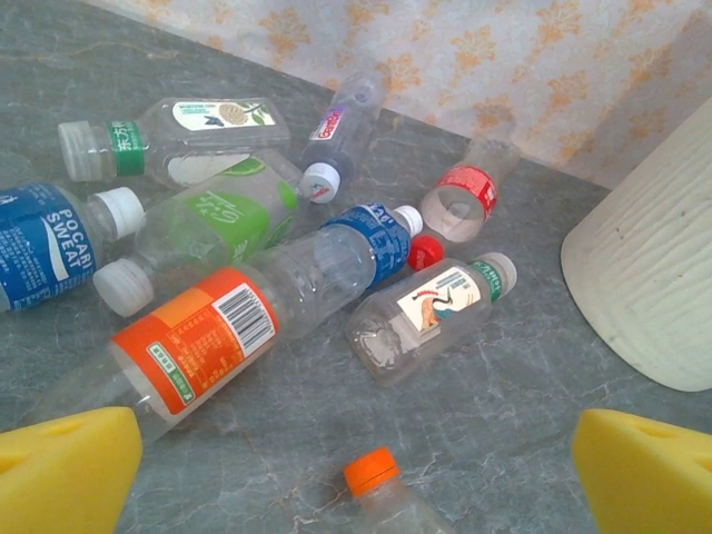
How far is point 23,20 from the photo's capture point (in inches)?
15.69

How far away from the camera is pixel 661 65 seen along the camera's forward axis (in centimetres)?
53.5

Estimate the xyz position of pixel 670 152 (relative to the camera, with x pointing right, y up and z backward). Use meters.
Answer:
(0.295, 0.106, -0.399)

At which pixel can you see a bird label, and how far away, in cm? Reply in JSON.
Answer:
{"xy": [428, 313], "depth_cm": 29.8}

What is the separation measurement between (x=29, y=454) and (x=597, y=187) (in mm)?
741

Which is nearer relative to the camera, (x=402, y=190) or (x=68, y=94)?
(x=68, y=94)

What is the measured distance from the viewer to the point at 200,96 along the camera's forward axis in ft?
1.412

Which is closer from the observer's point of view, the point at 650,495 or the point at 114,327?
the point at 650,495

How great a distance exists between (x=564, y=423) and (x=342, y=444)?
0.203 meters

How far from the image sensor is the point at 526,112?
1.915 ft

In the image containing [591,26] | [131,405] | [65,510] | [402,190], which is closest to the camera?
[65,510]

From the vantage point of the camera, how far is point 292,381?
297mm

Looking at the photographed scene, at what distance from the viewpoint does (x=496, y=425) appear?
1.111 feet

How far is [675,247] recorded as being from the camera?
0.368 meters

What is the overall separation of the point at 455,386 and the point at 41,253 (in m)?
0.290

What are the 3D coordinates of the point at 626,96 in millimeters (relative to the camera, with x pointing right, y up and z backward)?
(361, 225, -566)

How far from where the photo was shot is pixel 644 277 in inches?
15.56

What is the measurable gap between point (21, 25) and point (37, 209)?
28.3 centimetres
